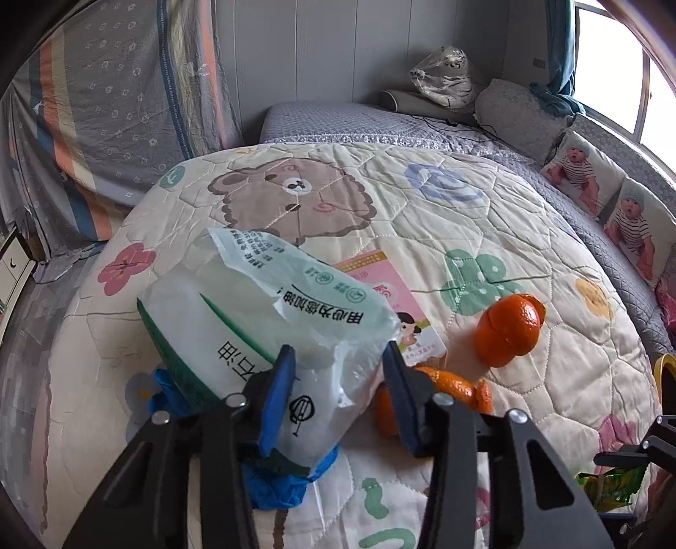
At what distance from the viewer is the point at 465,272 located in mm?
221

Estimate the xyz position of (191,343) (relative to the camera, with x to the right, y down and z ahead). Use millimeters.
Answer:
(-68, 26, 104)

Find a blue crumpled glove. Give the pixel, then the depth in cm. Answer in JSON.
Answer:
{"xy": [275, 485], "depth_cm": 9.2}

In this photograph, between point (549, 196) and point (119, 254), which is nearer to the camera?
point (119, 254)

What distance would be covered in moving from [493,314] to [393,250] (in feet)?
0.36

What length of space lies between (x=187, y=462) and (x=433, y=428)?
3.06 inches

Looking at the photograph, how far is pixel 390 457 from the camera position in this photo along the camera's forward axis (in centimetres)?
12.2

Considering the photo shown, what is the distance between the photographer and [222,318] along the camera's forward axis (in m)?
0.11

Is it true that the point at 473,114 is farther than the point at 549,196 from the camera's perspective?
Yes

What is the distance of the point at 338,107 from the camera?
1307mm

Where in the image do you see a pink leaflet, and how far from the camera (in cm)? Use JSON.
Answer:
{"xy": [380, 283], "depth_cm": 17.8}

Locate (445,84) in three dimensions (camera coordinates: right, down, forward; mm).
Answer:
(731, -1390, 1253)

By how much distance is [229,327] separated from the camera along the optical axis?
108 mm

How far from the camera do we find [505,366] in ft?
0.52

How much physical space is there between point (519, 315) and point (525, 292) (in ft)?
0.29

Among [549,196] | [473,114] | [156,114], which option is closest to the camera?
[549,196]

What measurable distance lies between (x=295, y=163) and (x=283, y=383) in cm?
34.9

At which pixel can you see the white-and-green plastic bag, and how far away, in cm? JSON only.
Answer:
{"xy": [262, 320], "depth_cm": 11.0}

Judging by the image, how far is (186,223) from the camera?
26.2 cm

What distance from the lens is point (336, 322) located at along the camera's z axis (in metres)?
0.11
